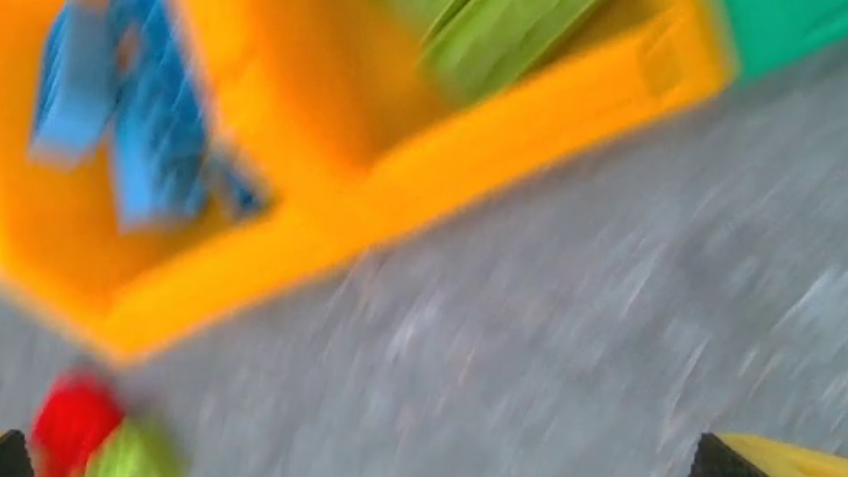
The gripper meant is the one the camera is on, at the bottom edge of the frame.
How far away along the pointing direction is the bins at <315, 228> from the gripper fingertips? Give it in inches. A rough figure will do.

5

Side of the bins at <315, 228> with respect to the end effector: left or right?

left

